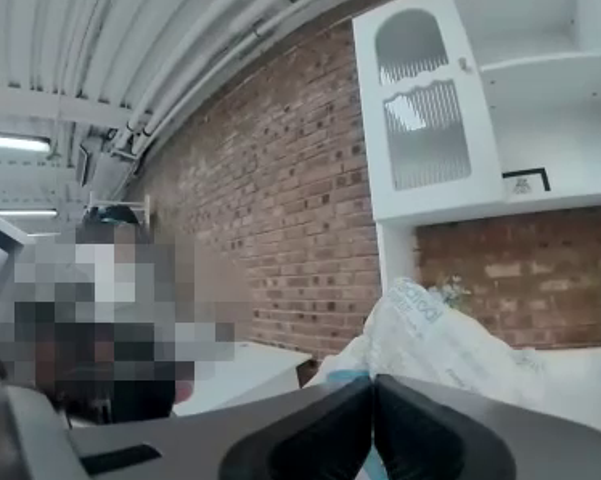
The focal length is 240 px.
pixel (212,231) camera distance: 5.5 ft.
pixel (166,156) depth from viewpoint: 7.9 ft.
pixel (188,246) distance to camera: 6.4 ft.
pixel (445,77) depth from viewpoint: 1.4 ft.
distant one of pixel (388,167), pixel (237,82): Pixel (237,82).
